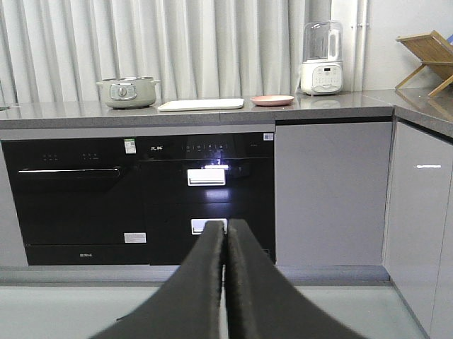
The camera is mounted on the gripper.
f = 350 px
> Where should a text box go to avoid covering the steel pot located at column 124, row 92, left or right?
right
> Drag the steel pot located at column 124, row 92 horizontally toward the nearest side edge of the frame. Which of its sides is at the back, left or right?
right
